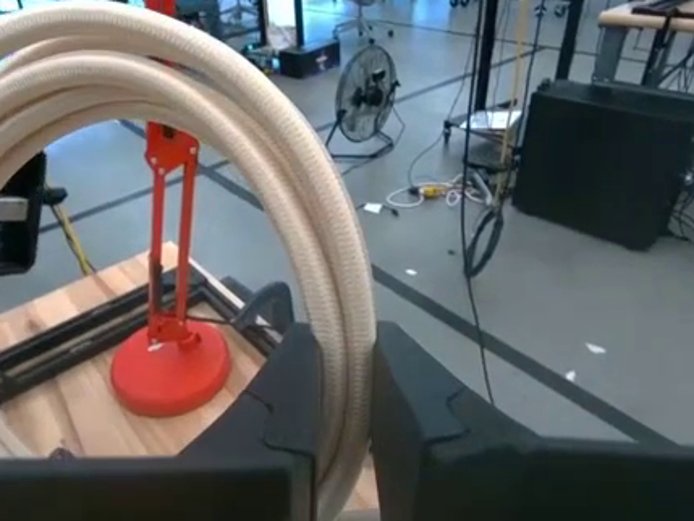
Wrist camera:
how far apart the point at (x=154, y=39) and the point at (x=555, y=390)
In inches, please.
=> About 71.7 in.
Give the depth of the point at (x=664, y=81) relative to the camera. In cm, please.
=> About 280.5 cm.
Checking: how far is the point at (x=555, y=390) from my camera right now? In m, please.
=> About 1.726 m.
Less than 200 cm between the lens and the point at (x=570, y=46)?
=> No.
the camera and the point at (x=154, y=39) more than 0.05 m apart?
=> Yes.
